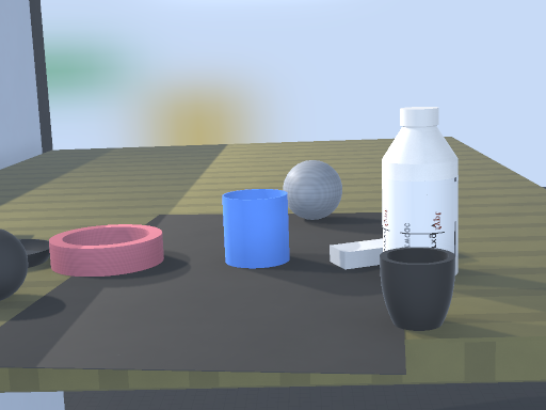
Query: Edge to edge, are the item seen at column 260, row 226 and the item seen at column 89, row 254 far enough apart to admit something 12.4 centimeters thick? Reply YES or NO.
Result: NO
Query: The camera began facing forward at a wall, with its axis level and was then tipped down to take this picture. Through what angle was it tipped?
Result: 10 deg
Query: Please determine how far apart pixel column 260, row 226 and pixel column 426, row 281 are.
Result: 20.9 centimeters
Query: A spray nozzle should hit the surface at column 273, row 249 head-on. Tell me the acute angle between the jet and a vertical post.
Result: 90 deg
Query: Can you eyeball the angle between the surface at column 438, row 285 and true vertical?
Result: 4 deg
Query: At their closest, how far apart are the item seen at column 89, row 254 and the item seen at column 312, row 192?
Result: 16.8 centimeters
